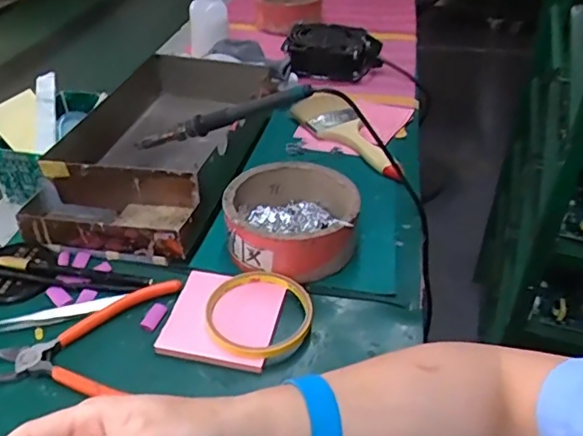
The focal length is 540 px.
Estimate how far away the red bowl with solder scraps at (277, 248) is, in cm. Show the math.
Edges: (222, 208), (360, 208)
Real size ≈ 12.9 cm
Size in pixels = 360 − 222 = 138 px
Depth = focal length × real size / size in pixels = 540 × 12.9 / 138 = 50.5 cm
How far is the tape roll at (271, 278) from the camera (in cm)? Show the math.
Edges: (205, 316), (313, 316)
Real size ≈ 8.7 cm
Size in pixels = 313 − 205 = 108 px
Depth = focal length × real size / size in pixels = 540 × 8.7 / 108 = 43.5 cm
